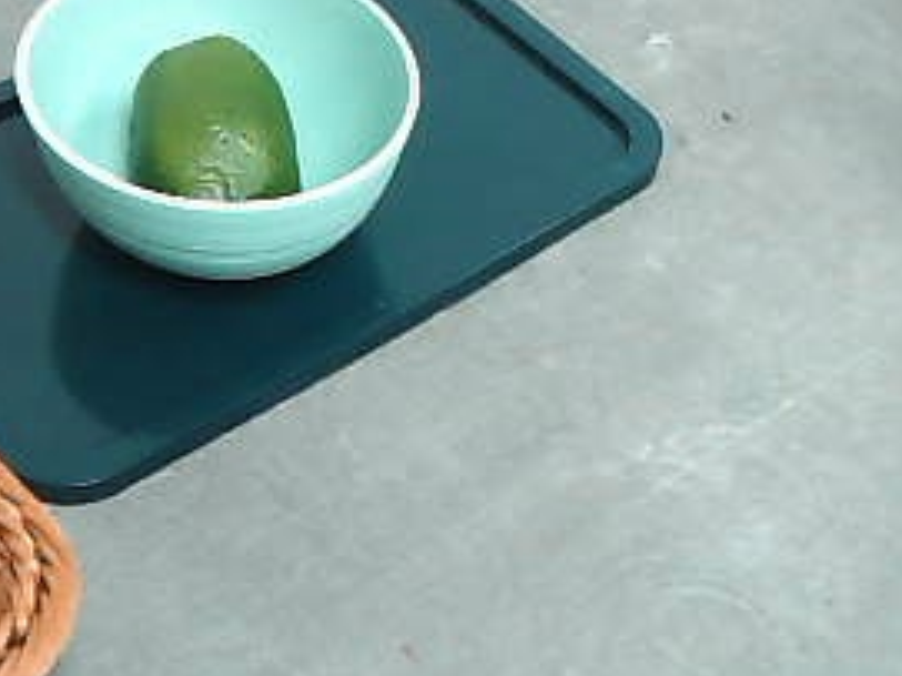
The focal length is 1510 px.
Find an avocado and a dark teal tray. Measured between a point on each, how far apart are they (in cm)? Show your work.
Avocado: at (211, 131), depth ≈ 45.9 cm
Dark teal tray: at (98, 364), depth ≈ 45.8 cm
Offset across the image ≈ 7.9 cm
Depth offset = 45.9 - 45.8 = 0.1 cm
Distance = √(offset across the image² + depth offset²) = √(7.9² + 0.1²) = 7.9 cm
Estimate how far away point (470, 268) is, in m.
0.497
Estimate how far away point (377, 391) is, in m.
0.469
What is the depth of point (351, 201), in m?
0.450
